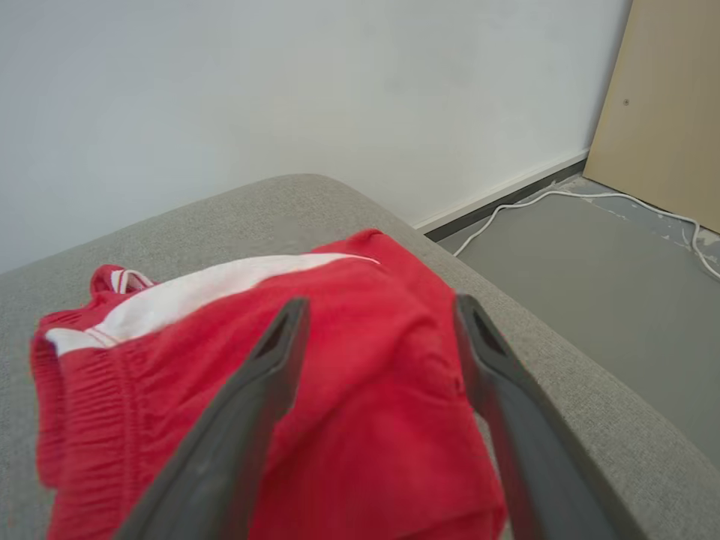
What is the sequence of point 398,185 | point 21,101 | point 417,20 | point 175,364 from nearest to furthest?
point 175,364 < point 21,101 < point 417,20 < point 398,185

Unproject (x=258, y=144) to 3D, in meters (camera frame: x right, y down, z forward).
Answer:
(-0.145, -0.179, 0.537)

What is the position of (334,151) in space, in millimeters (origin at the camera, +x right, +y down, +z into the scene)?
(-41, -192, 604)

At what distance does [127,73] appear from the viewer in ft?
1.389

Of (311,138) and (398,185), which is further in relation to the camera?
(398,185)

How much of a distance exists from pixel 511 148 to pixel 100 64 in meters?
0.778

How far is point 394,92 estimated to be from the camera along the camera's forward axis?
0.602m

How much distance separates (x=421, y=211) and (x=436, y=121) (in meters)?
0.186

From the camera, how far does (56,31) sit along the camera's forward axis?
0.375 metres

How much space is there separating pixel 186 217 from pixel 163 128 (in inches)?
6.75

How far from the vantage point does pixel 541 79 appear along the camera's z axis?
2.539ft

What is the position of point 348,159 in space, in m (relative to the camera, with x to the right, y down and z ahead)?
(-0.019, -0.186, 0.623)

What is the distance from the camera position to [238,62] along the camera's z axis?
1.544 feet

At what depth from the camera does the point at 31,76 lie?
384mm

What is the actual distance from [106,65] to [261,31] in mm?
178

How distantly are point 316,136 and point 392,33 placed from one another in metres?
0.193

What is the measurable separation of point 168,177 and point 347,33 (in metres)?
0.315

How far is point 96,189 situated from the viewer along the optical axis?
46.8 cm

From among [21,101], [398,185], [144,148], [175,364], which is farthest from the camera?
[398,185]

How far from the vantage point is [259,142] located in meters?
0.537

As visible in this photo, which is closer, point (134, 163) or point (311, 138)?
point (134, 163)

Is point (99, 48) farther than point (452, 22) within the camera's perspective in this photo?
No

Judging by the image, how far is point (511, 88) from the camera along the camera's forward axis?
0.739 metres
